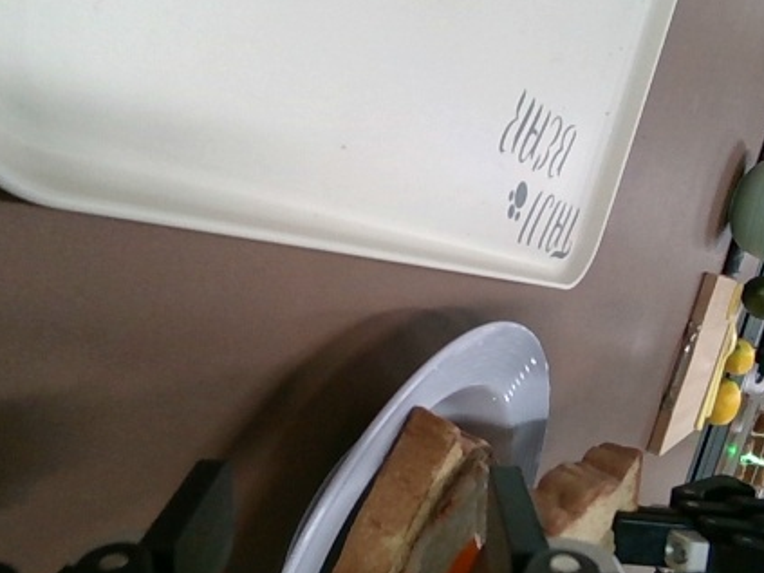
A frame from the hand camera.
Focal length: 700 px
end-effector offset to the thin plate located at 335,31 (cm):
1 left, 12 up, 5 forward
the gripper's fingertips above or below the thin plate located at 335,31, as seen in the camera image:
below
